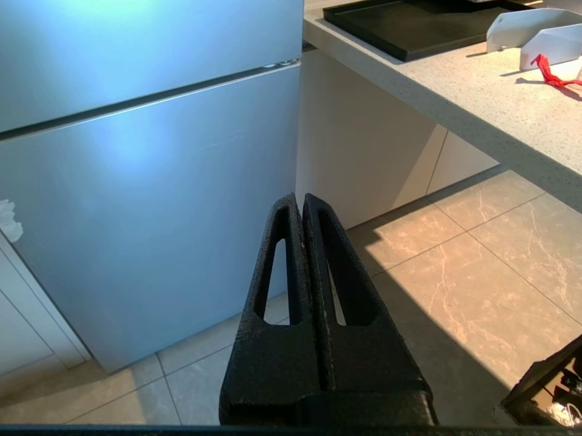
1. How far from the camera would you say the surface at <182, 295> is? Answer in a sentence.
The photo places the surface at <182, 295> at a depth of 105.9 cm.
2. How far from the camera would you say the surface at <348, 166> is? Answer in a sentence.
The photo places the surface at <348, 166> at a depth of 119.9 cm.
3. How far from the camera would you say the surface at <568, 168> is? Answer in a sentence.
The photo places the surface at <568, 168> at a depth of 45.6 cm.
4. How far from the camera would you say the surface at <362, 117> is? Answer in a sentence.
The photo places the surface at <362, 117> at a depth of 109.5 cm.
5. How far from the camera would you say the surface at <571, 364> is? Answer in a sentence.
The photo places the surface at <571, 364> at a depth of 112.1 cm.
